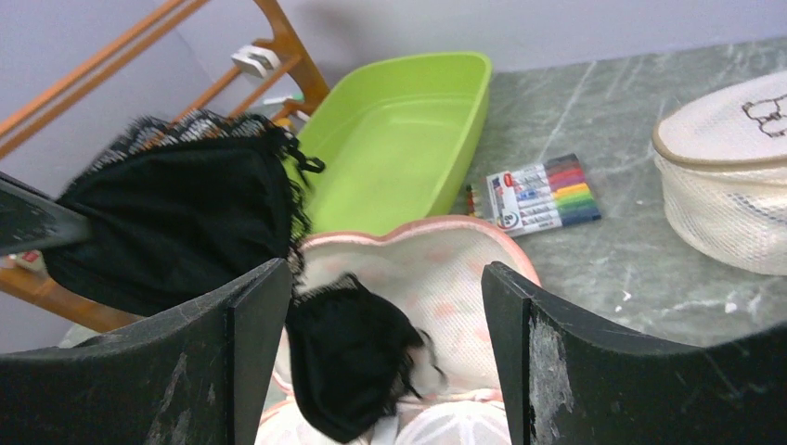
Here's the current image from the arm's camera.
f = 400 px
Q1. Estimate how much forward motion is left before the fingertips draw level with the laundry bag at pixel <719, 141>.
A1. 196 millimeters

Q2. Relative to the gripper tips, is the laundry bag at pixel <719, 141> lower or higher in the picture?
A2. higher

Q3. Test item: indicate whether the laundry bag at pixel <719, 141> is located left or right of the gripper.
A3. right

